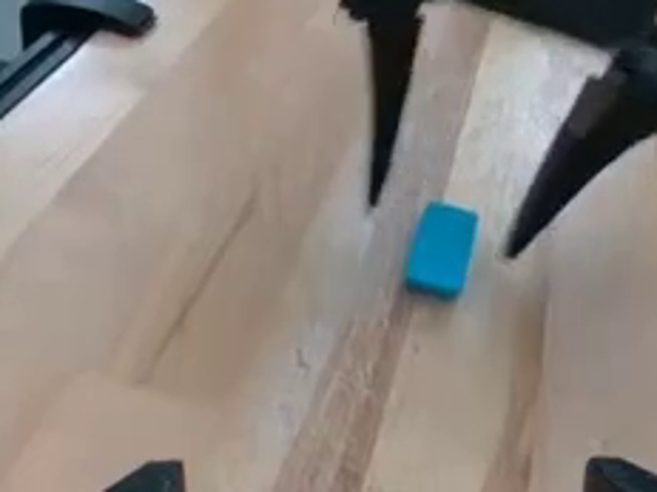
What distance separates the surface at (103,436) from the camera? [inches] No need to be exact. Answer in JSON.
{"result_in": 10}

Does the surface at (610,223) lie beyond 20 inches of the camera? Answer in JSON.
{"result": false}

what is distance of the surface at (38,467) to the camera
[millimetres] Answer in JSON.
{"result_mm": 245}

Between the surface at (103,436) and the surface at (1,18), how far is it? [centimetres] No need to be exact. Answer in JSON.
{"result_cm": 210}

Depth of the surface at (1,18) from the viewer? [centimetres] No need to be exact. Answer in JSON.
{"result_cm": 216}

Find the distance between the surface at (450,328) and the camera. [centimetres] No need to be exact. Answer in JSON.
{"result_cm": 32}

